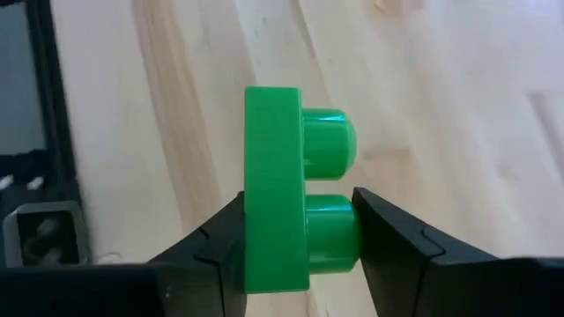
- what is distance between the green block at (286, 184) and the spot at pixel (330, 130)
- 2.5 centimetres.
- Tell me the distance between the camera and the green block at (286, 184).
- 8.6 centimetres.
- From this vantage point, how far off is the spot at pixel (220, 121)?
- 20.1 centimetres.
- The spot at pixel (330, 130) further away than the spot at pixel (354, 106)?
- No.
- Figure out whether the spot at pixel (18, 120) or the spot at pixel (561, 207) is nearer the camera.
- The spot at pixel (561, 207).
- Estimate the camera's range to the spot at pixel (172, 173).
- 19.8 centimetres.
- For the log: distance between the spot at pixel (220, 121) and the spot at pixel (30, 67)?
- 15.5 centimetres.
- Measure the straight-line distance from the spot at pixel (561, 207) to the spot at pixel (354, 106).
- 14.5 centimetres.
